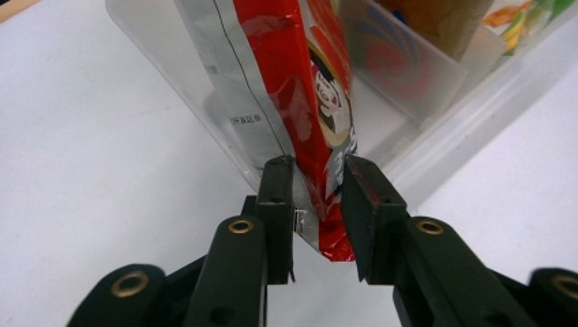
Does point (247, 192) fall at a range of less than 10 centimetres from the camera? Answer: Nope
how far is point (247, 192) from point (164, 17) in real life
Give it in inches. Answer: ~6.9 inches
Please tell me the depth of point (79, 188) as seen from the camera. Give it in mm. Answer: ~197 millimetres
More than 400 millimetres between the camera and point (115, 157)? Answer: Nope
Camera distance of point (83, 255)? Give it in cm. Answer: ~18.1 centimetres
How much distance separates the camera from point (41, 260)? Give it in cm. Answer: ~18.1 centimetres
